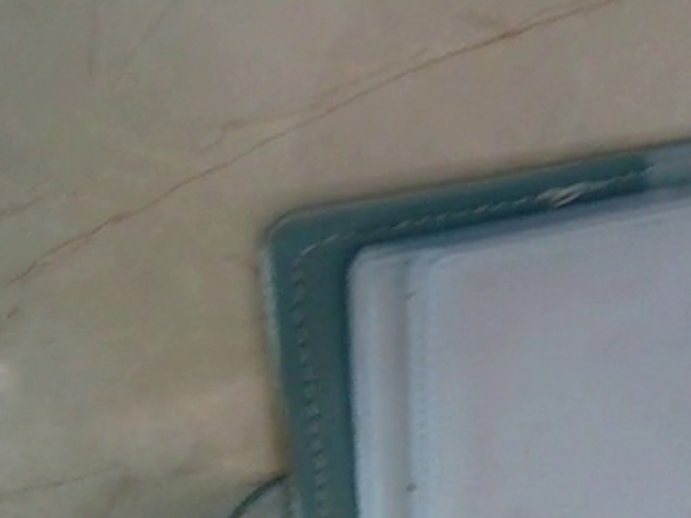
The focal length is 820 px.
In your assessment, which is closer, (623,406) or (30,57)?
(30,57)

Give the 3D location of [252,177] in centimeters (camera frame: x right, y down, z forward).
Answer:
(-1.1, -1.0, 10.1)

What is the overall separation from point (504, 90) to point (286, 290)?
0.039 metres

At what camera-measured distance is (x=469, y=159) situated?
11.1 centimetres

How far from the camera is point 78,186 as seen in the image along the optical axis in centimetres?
9.5

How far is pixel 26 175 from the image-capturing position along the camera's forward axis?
9.2cm

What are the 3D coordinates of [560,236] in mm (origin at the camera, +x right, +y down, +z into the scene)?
(30, -3, 110)

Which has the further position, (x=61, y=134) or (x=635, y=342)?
(x=635, y=342)

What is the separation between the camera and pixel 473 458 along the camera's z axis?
11.8 cm

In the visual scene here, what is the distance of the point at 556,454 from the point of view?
124 millimetres

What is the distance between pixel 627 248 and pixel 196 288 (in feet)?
0.195

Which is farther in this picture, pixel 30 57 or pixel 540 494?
pixel 540 494

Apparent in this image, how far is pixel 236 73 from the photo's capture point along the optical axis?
9.6cm

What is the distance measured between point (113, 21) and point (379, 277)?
4.3 cm

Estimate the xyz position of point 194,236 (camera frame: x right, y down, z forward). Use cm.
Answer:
(-1.8, -0.3, 10.2)

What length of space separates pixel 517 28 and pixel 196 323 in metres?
0.056

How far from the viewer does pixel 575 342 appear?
11.6 centimetres

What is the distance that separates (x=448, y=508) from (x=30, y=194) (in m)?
0.073

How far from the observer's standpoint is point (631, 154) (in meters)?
0.118

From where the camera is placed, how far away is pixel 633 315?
11.7cm
